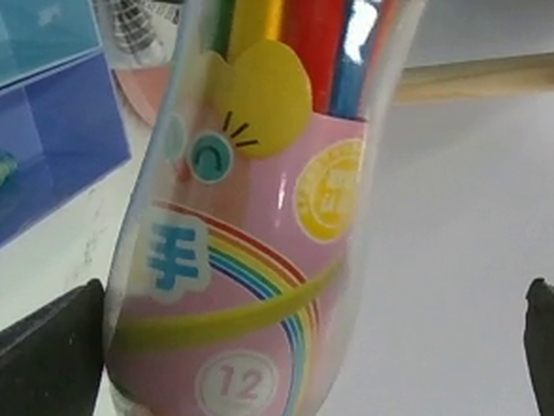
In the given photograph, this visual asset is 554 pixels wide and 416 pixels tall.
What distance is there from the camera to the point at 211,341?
12.4cm

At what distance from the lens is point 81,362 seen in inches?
5.32

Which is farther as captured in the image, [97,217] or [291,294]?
[97,217]

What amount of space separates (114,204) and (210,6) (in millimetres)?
487

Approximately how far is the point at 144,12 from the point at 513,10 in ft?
1.044

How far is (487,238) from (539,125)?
0.121m

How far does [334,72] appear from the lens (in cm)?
11.5

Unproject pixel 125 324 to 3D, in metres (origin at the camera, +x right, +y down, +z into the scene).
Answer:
(-0.027, 0.021, 0.132)

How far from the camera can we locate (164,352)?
0.127 m

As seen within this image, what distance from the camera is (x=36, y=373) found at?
0.377 ft

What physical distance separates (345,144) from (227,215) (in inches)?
0.89

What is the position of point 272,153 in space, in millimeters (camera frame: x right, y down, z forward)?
(-1, -9, 117)

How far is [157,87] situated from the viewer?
598 mm

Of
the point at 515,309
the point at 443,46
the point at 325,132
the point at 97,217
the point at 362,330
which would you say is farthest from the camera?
the point at 362,330

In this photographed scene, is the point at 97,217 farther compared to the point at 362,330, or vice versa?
the point at 362,330

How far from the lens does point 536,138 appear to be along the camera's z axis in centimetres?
65.0

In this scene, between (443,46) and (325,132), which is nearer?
(325,132)

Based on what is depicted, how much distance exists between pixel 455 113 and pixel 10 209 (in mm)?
406

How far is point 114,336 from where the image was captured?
136 mm

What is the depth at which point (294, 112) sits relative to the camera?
115 mm

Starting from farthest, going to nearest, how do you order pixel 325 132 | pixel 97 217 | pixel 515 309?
pixel 515 309 > pixel 97 217 > pixel 325 132

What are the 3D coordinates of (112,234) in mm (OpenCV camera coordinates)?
(-128, 20, 585)

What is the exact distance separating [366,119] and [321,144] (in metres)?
0.010
